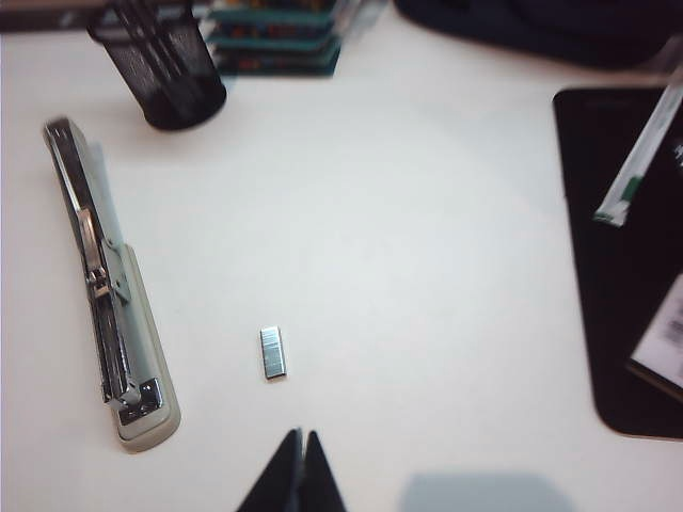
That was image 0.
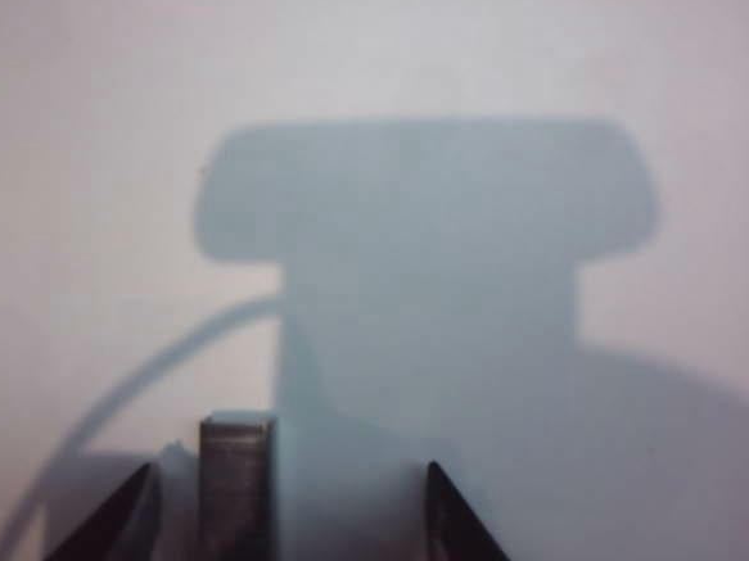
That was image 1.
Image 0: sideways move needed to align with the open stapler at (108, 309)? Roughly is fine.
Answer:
Probably 155 mm left.
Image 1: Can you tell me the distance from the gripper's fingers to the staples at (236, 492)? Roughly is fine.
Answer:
I estimate 9 mm.
